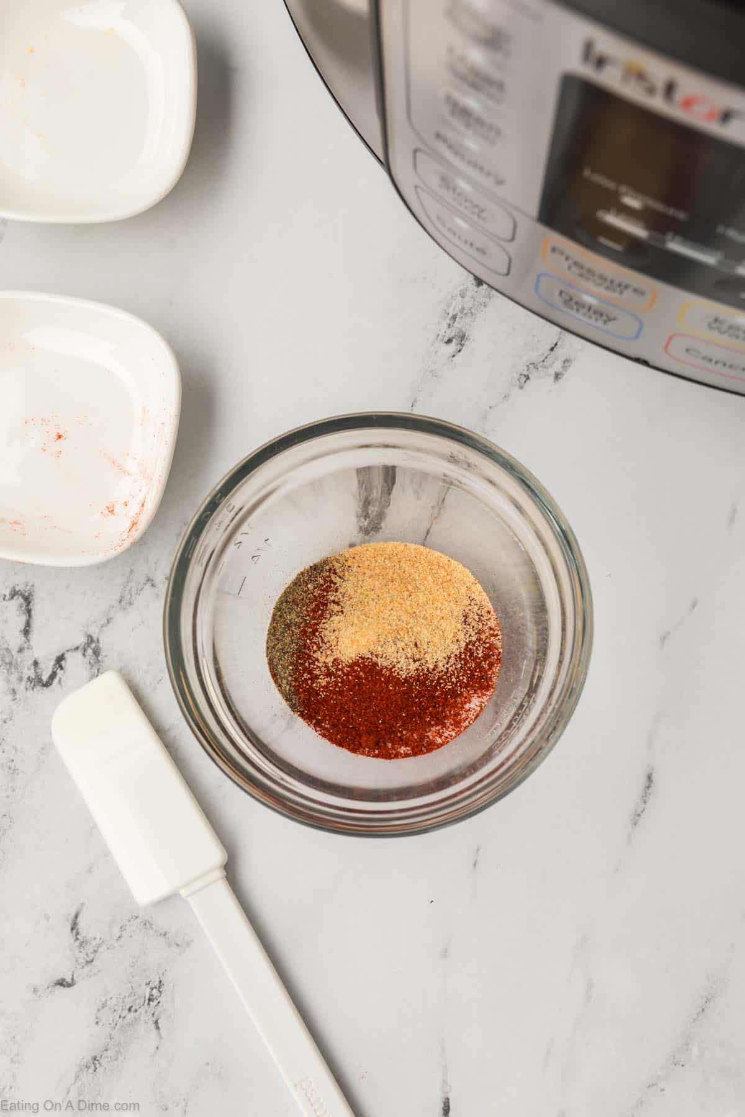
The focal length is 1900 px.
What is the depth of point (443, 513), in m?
0.522
